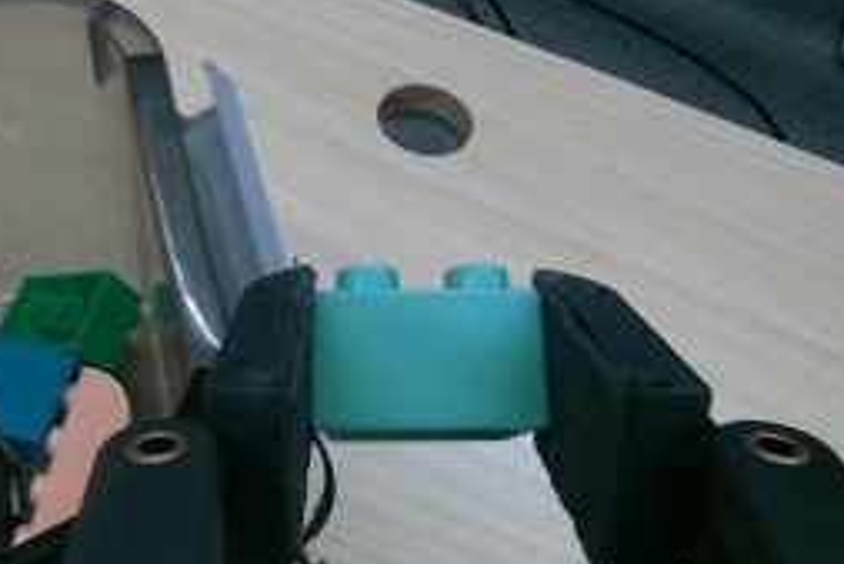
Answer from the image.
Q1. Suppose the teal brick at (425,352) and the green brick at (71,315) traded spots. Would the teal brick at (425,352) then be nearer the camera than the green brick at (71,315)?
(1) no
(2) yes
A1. (1)

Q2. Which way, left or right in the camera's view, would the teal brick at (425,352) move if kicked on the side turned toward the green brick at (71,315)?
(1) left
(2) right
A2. (2)

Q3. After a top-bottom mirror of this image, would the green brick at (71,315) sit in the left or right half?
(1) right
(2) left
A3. (2)

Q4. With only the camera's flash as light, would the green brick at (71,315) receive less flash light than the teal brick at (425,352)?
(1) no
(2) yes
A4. (2)

